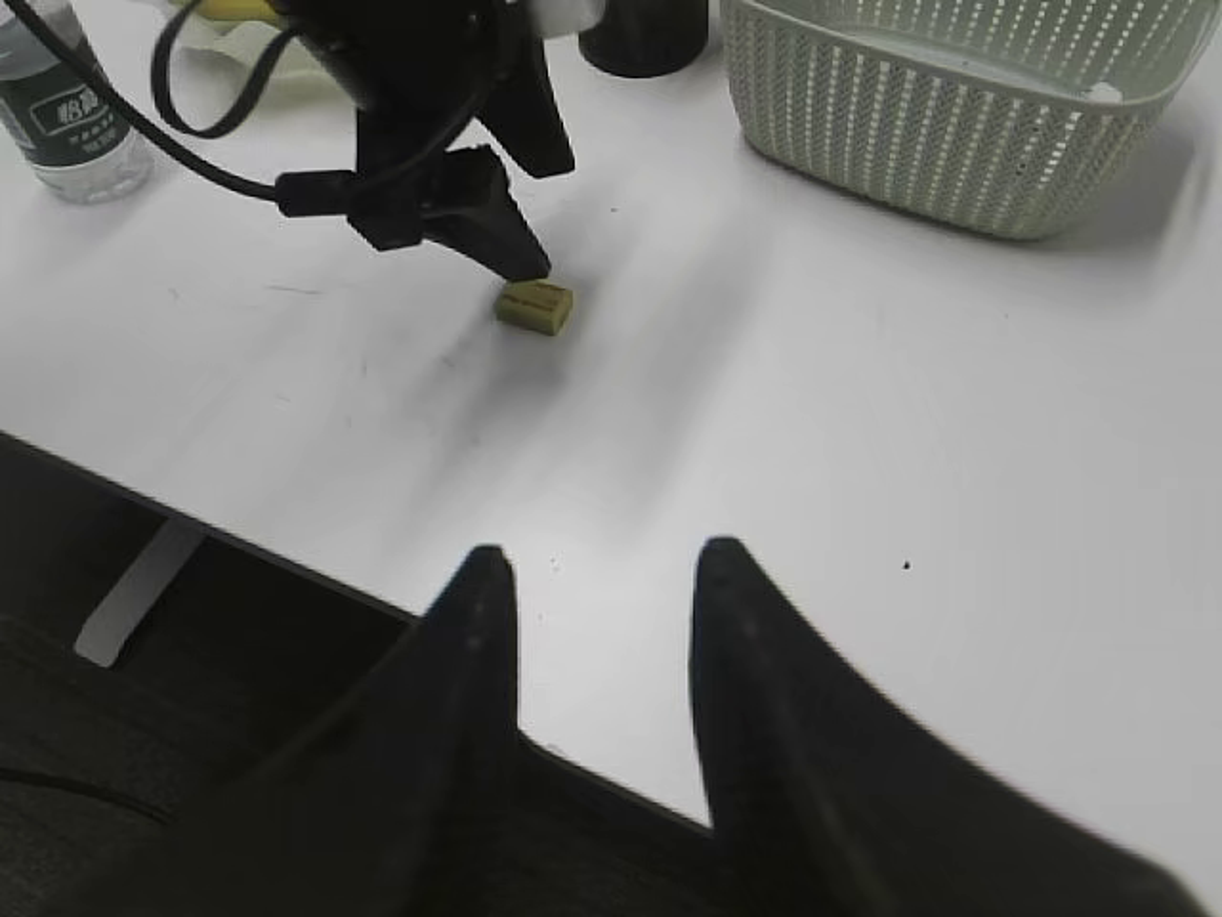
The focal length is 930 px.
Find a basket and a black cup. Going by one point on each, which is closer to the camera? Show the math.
Basket: pixel (919, 94), depth: about 38.8 cm
Black cup: pixel (640, 37), depth: about 50.5 cm
Compare the depths: 38.8 < 50.5
Closer: basket
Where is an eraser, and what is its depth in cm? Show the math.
Location: (539, 308)
Edges: (499, 292), (570, 316)
Size in the image = sqrt((570 - 499)^2 + (316 - 292)^2) = 75 px
Physical size: about 3.4 cm
Depth = focal length * physical size / size in the image = 930 * 3.4 / 75 = 42.2 cm
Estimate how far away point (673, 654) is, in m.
0.34
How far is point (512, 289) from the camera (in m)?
0.43
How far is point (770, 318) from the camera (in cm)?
42.3
